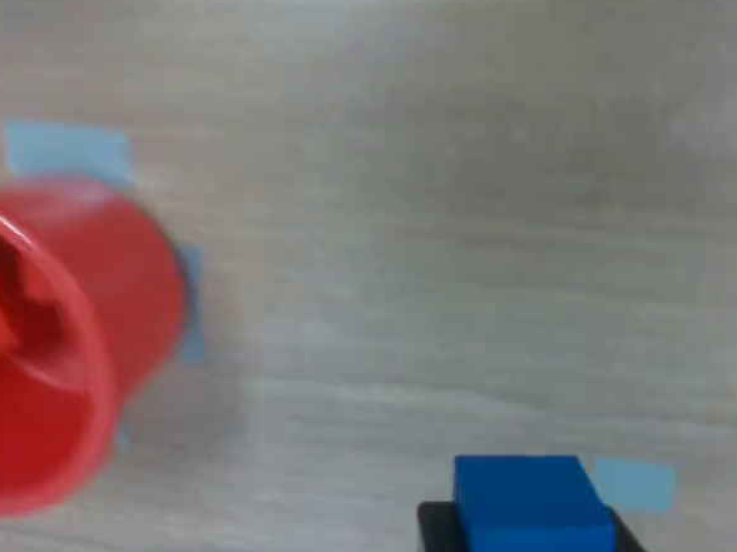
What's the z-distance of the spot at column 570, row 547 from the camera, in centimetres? 13.1 centimetres
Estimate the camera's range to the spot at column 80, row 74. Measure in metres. 0.253 metres
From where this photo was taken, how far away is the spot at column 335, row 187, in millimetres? 252 millimetres
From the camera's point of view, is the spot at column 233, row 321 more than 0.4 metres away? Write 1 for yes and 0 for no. 0
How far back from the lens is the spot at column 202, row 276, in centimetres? 26.8 centimetres
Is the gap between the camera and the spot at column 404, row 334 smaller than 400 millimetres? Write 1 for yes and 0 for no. 1
